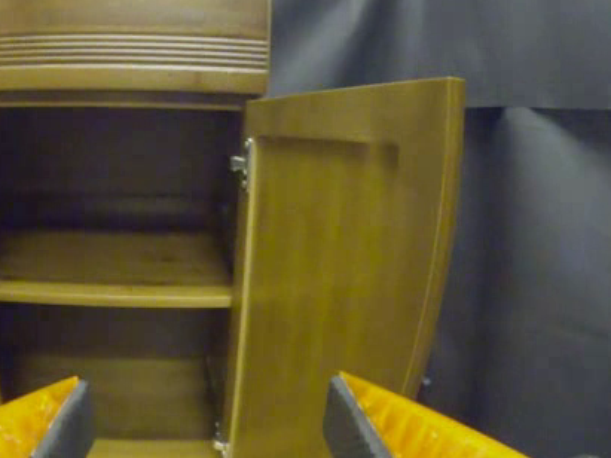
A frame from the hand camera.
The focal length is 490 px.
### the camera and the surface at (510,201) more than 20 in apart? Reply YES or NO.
YES

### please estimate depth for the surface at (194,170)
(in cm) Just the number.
77.3

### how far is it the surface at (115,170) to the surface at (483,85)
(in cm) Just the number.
77.7

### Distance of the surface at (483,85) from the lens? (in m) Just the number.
0.942

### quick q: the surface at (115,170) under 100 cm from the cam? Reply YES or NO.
YES

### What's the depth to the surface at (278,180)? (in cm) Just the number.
38.5

